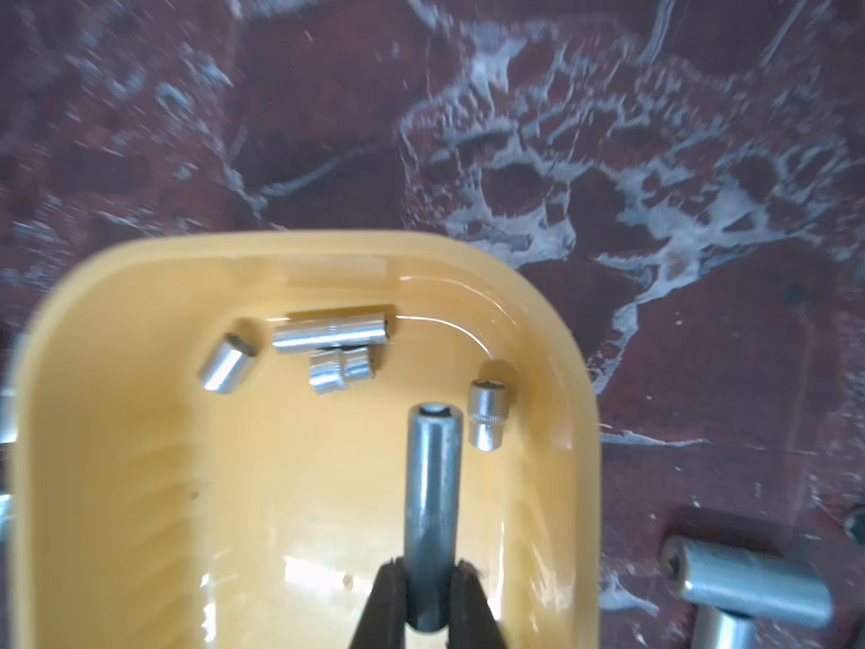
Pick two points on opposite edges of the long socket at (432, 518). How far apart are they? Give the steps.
Real size: about 1.1 cm
Edge pixels: (405, 517), (457, 519)
Size in the image = sqrt((457 - 405)^2 + (519 - 517)^2) = 52 px
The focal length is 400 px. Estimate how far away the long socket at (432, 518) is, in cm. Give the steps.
Depth = focal length * real size / size in the image = 400 * 1.1 / 52 = 8.5 cm
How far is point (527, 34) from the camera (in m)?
0.159
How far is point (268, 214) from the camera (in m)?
0.175
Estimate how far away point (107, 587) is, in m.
0.140
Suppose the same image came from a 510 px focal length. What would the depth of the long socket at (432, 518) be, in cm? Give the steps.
Depth = focal length * real size / size in the image = 510 * 1.1 / 52 = 10.8 cm
